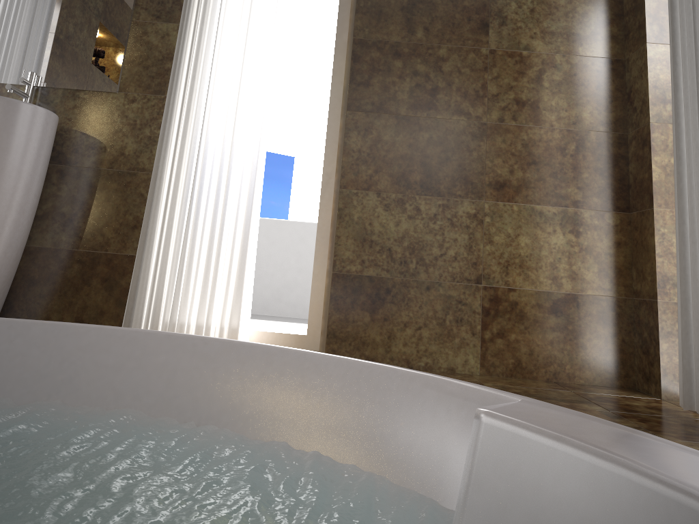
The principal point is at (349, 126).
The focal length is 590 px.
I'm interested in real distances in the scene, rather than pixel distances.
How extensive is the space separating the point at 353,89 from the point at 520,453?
2.13 meters

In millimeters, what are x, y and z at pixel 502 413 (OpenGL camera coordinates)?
(179, -336, -689)

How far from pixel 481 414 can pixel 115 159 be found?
2268 mm

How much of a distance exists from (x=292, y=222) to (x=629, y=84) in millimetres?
3170

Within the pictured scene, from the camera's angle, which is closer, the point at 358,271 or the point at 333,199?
the point at 358,271

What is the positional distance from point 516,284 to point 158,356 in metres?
1.75

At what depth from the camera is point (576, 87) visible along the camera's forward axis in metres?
2.71

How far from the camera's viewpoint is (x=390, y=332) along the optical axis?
2443 mm

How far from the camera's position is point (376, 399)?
36.6 inches

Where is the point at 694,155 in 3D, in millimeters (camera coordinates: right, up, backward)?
(1177, -101, -2013)

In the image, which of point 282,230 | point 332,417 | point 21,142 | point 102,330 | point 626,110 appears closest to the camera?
point 332,417

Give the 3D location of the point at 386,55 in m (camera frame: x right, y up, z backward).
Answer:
(0.17, 0.33, -2.74)

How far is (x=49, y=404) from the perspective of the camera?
1.03m

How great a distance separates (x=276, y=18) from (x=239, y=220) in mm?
949

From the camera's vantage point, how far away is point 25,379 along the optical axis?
108 centimetres

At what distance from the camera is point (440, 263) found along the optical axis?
251 centimetres

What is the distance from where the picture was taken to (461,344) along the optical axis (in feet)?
7.97

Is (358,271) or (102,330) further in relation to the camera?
(358,271)

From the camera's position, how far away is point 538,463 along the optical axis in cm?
62

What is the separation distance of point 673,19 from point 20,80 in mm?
2711

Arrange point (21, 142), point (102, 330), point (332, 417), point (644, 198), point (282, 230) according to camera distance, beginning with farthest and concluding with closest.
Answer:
point (282, 230) → point (644, 198) → point (21, 142) → point (102, 330) → point (332, 417)

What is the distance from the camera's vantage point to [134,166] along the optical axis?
261cm
